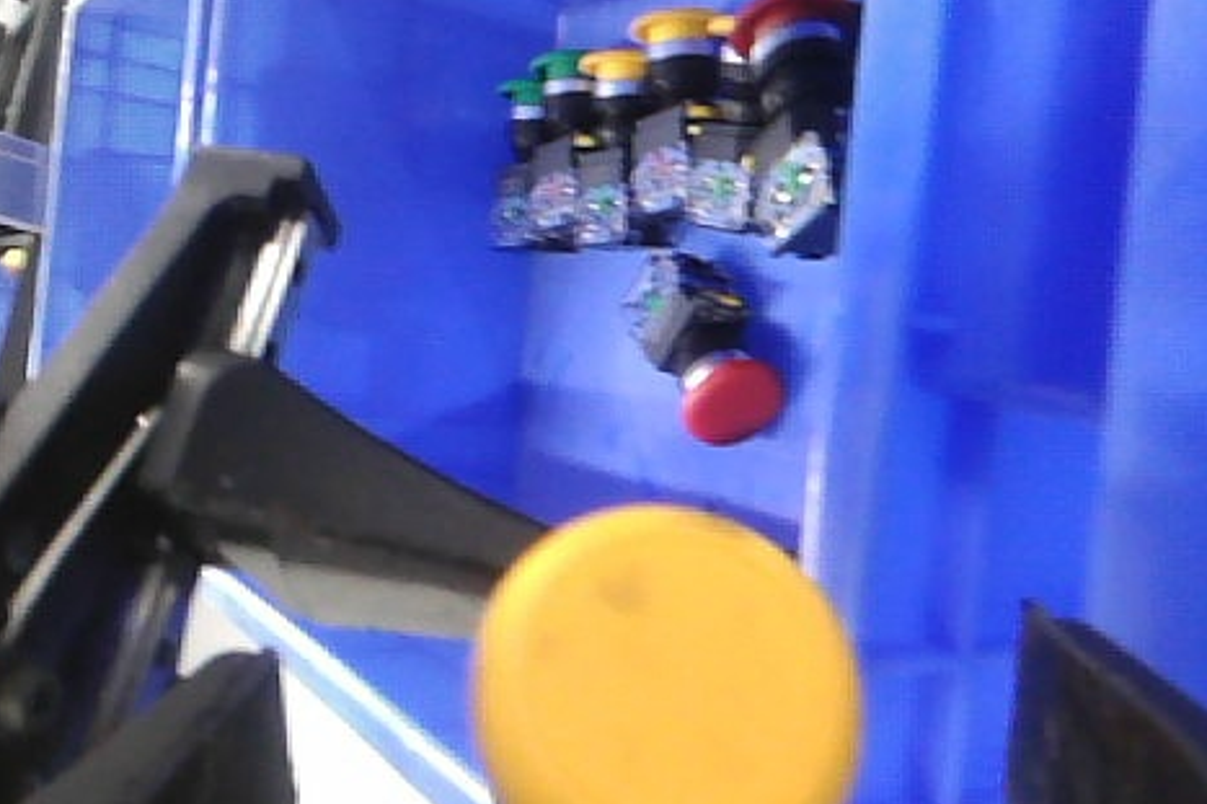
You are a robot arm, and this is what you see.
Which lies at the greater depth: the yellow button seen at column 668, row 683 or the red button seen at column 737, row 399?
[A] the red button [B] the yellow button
[A] the red button

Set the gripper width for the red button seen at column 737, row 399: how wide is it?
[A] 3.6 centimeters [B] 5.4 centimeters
[A] 3.6 centimeters

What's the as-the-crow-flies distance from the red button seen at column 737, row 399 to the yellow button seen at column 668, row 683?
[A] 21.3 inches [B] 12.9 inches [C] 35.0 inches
[B] 12.9 inches

